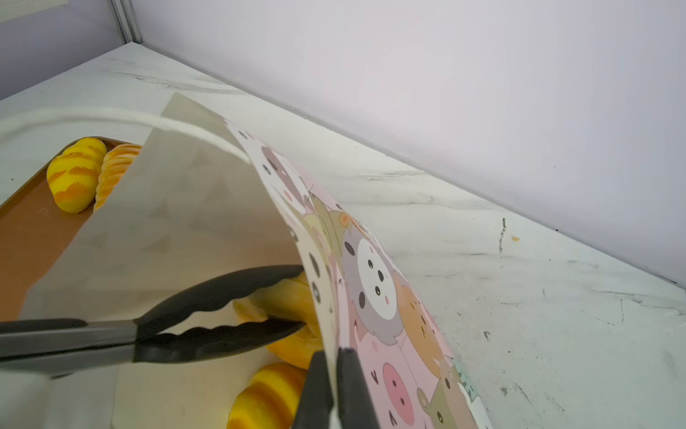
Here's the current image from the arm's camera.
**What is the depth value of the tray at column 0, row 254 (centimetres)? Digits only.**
33.0

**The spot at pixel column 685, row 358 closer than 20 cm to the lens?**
No

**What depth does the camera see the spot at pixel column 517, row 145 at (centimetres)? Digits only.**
47.0

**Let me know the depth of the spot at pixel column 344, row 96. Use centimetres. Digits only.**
53.7

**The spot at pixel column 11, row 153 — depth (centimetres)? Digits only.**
41.5

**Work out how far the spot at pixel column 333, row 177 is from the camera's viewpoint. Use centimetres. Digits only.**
49.6

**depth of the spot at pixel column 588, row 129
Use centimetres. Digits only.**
41.6

